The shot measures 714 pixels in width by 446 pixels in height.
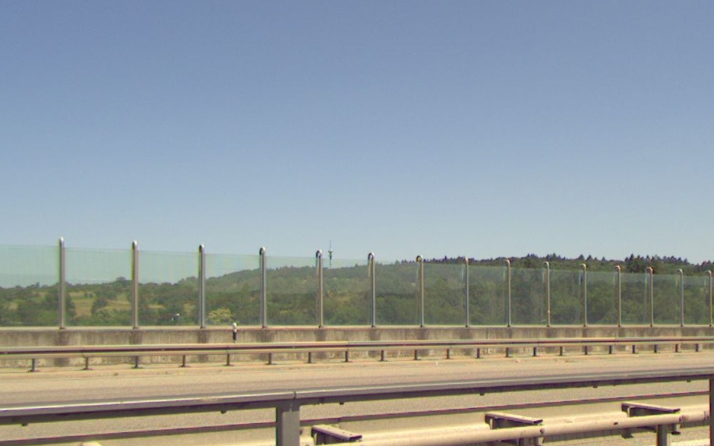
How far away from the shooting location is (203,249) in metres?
23.7

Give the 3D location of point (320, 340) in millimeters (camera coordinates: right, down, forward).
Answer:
(-1151, 3629, 23863)

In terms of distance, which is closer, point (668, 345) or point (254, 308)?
point (254, 308)

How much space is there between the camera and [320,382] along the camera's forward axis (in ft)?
51.8

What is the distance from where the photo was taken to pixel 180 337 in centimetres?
2295

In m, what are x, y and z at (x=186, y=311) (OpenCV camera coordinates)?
(-5.27, 2.64, 23.44)

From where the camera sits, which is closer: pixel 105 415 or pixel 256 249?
pixel 105 415

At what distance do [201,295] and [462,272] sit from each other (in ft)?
32.4

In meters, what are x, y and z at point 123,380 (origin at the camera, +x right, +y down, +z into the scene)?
(-5.32, 3.47, 17.18)

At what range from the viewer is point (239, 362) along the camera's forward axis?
72.0 ft

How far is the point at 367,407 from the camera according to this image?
36.4ft

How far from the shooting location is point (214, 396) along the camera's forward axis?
513 inches

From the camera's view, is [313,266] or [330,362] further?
[313,266]

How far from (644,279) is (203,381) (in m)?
22.8

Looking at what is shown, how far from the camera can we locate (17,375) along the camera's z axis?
1888cm

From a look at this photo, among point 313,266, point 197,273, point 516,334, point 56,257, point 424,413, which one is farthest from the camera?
point 516,334

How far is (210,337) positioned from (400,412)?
12.8 m

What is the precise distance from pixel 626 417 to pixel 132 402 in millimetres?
9324

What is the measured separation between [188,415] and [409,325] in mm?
16796

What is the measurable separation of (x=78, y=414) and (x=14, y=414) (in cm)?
93

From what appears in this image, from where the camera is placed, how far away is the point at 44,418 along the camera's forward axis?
10674mm

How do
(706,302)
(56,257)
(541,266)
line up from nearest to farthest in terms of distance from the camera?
(56,257), (541,266), (706,302)

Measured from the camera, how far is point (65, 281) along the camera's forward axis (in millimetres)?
21604
